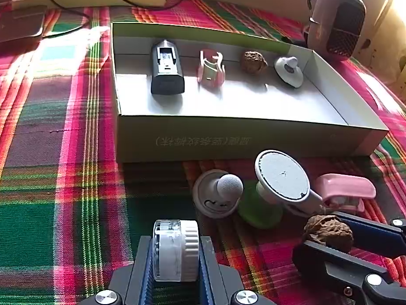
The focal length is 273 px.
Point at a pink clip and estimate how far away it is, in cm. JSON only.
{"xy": [209, 68], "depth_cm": 22.8}
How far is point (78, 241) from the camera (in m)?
0.13
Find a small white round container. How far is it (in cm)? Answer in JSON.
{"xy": [176, 250], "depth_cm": 10.5}
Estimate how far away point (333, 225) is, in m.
0.12
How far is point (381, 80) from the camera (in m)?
0.63
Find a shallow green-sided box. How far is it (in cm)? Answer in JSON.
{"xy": [245, 139], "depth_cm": 16.4}
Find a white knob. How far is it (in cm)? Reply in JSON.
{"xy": [289, 70], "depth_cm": 26.0}
